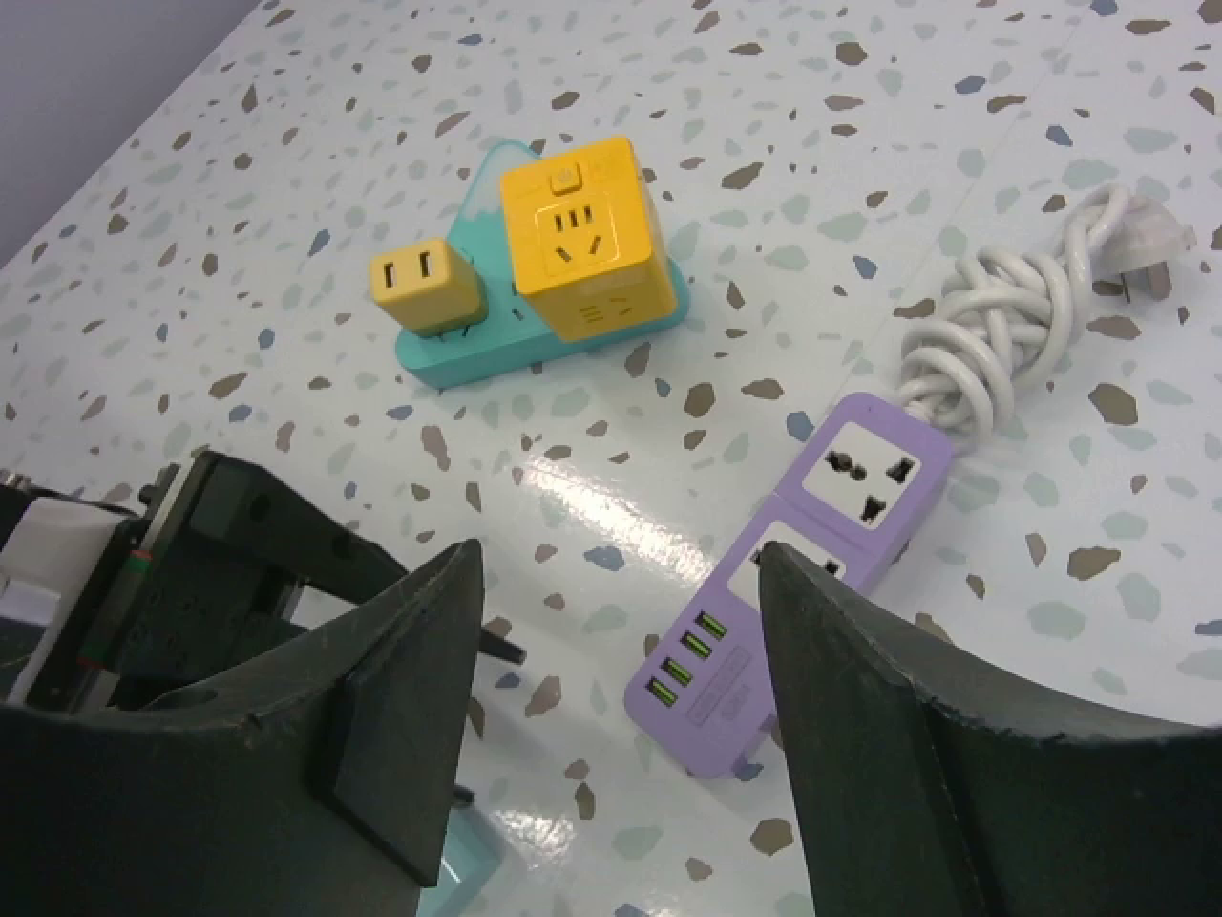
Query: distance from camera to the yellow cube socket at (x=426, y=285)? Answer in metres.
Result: 0.334 m
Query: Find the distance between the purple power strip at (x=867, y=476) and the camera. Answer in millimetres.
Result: 287 mm
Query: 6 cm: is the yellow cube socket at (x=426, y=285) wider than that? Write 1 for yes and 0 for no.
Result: 0
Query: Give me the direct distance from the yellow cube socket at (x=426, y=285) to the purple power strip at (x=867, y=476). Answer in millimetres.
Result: 205 mm
